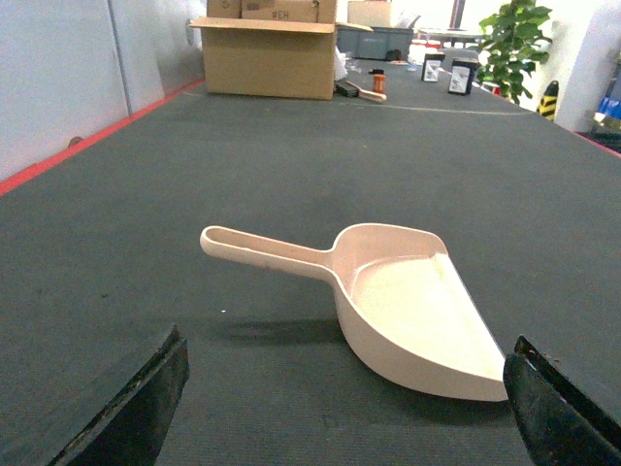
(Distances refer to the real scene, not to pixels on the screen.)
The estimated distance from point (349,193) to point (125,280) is 0.41 meters.
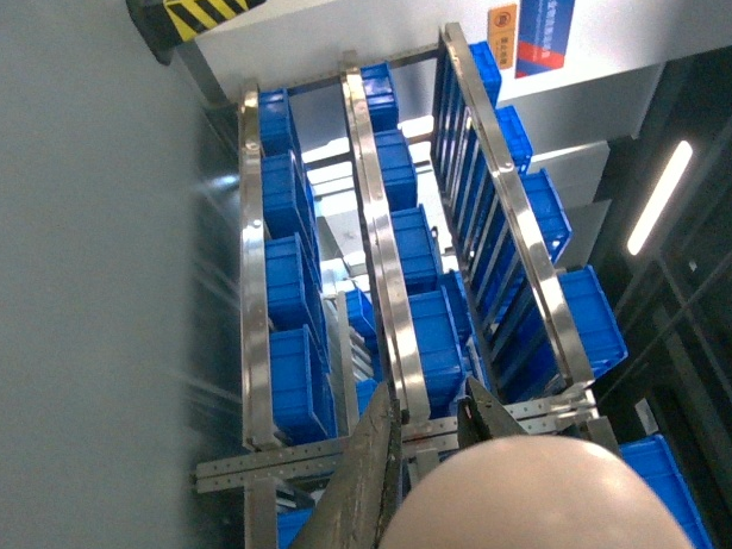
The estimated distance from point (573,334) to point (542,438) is 1.67 meters.
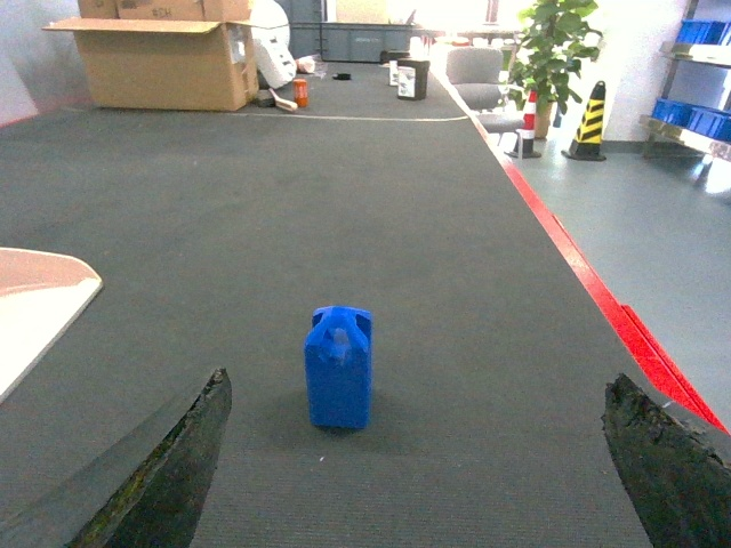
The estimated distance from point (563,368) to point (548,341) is 0.04 meters.
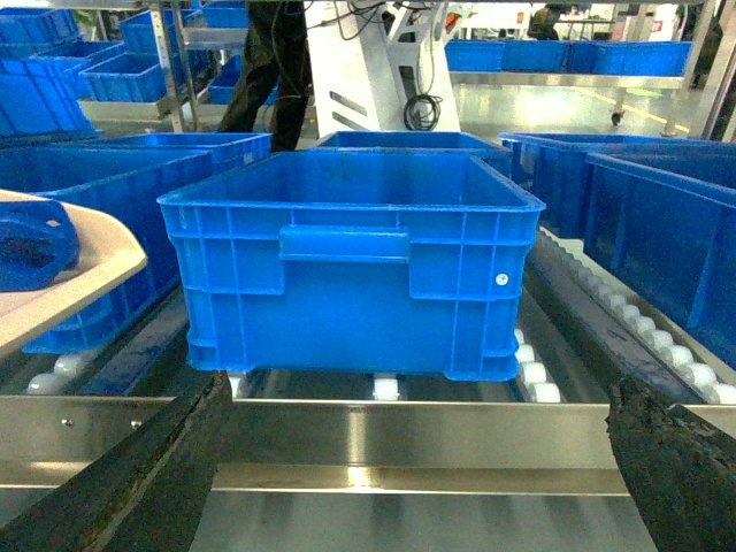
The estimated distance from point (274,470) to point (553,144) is 0.75 meters.
